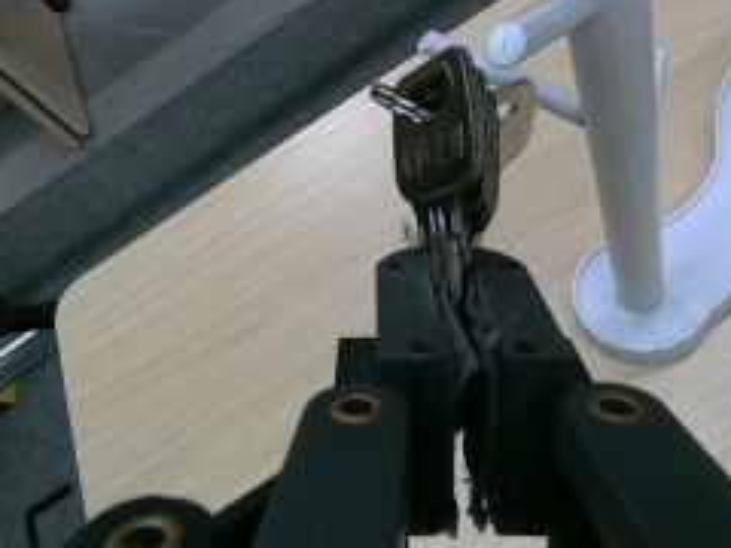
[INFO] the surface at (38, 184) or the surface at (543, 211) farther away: The surface at (38, 184)
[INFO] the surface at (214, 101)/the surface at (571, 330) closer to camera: The surface at (571, 330)
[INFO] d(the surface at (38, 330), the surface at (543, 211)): 1.2 meters
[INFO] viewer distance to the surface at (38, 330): 1.3 meters
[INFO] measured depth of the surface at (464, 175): 0.1 meters
